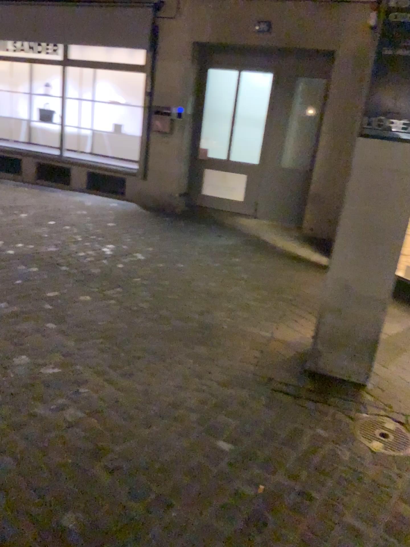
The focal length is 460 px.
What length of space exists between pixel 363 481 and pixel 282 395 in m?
0.63

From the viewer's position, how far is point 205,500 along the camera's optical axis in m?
1.74

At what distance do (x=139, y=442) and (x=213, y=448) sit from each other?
13.0 inches

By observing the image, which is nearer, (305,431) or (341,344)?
(305,431)

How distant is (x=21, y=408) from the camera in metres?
2.19

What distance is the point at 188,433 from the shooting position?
209 centimetres

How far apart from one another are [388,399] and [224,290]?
1.76 metres

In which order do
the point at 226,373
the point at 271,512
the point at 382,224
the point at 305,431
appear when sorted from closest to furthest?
1. the point at 271,512
2. the point at 305,431
3. the point at 382,224
4. the point at 226,373

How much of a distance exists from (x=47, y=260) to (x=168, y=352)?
80.5 inches

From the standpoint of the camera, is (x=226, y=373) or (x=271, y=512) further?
(x=226, y=373)

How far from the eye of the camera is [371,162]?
7.73ft

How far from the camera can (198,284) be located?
4.10 m

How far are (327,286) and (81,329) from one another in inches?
63.4

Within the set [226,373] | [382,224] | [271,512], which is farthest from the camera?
[226,373]

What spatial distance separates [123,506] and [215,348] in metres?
1.34

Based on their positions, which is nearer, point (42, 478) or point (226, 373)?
point (42, 478)

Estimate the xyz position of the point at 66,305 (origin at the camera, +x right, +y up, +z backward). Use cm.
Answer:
(-103, -28, -340)

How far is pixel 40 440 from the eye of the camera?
6.53 ft

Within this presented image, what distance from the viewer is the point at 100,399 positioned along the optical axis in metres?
2.30

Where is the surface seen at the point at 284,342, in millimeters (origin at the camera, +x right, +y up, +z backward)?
(538, -501, -3086)

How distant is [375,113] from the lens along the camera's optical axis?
2.31 metres

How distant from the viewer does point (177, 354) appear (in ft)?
9.19

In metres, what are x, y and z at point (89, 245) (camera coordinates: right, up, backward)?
(-1.23, 0.23, -4.91)
